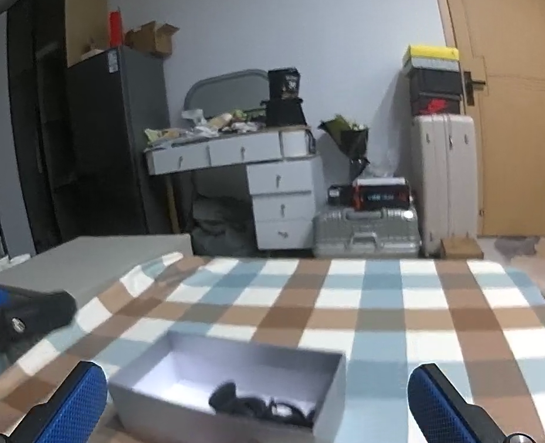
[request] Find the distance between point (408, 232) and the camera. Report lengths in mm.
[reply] Approximately 1470 millimeters.
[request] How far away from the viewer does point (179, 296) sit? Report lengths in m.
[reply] Approximately 0.589 meters.
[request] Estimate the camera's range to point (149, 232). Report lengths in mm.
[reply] Approximately 2115 millimeters.
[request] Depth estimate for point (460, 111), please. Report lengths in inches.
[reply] Approximately 62.2 inches.
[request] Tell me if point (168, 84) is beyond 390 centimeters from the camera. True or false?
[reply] False.
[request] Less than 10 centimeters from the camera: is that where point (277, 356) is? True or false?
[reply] False.
